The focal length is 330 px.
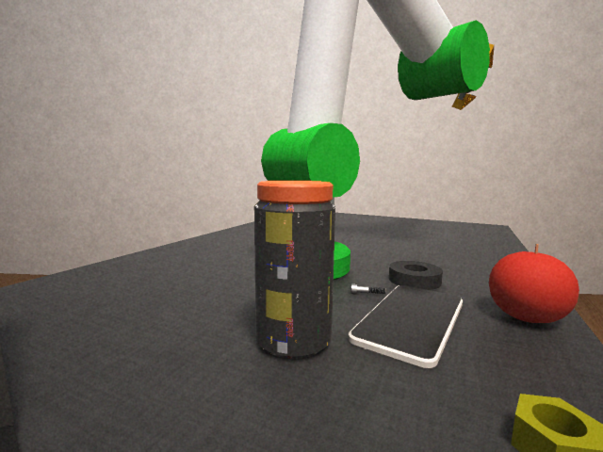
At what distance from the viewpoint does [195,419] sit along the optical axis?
206 mm

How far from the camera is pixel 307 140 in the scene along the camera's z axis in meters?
0.414

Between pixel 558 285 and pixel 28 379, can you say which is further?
pixel 558 285

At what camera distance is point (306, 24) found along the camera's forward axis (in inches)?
17.37

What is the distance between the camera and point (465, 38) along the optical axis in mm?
479

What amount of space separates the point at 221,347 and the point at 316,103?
32.2 centimetres

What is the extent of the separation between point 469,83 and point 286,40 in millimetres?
2415

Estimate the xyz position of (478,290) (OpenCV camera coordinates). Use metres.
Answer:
(0.231, 0.085, 0.430)

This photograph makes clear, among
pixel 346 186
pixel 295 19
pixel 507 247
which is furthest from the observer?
pixel 295 19

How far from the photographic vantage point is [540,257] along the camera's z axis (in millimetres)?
329

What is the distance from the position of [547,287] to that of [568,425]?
15.3 centimetres

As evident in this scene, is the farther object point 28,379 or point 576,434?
point 28,379

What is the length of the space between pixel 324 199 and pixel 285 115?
2.557 metres

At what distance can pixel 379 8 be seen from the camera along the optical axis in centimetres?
49.5

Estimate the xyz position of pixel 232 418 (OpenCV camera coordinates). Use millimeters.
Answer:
(-44, 122, 208)

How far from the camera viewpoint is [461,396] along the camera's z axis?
9.05 inches

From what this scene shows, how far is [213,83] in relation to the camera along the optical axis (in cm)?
264.5
